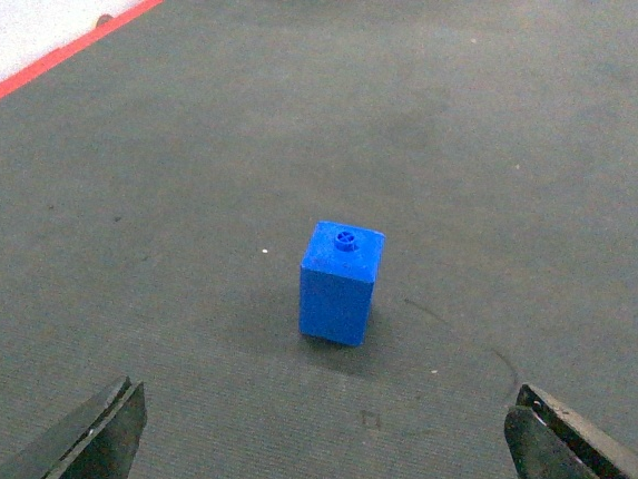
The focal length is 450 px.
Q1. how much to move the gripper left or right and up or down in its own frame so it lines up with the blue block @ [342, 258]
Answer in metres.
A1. Right: 0.024 m and down: 0.061 m.

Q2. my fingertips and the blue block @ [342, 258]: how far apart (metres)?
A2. Approximately 0.181 m.

